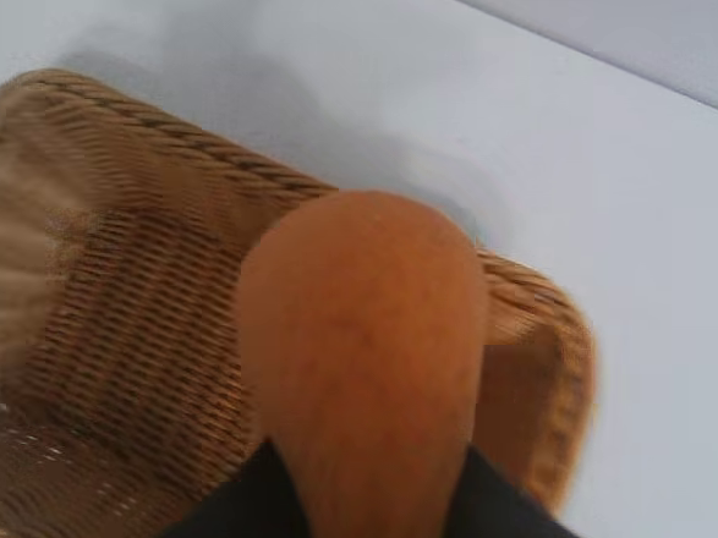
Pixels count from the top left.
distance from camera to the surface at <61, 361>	13 in
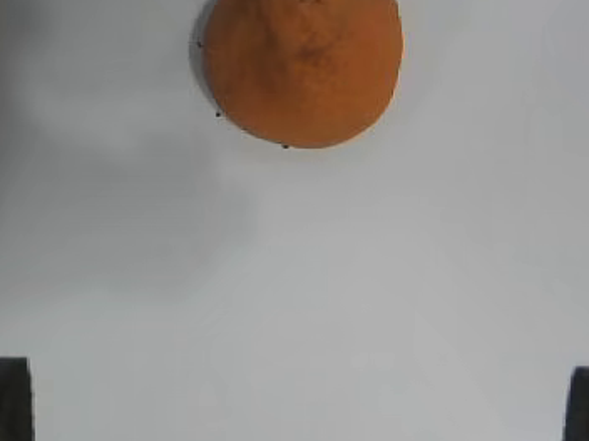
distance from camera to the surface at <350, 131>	14 in
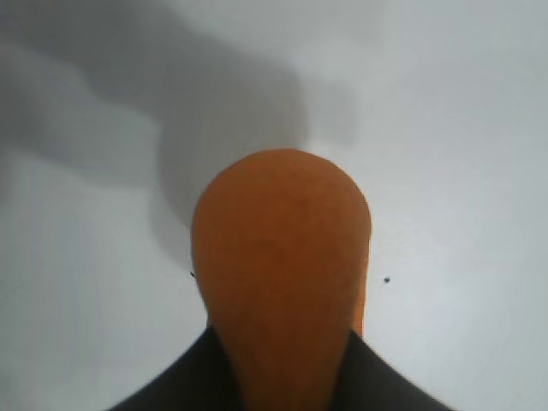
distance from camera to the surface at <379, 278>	8 in
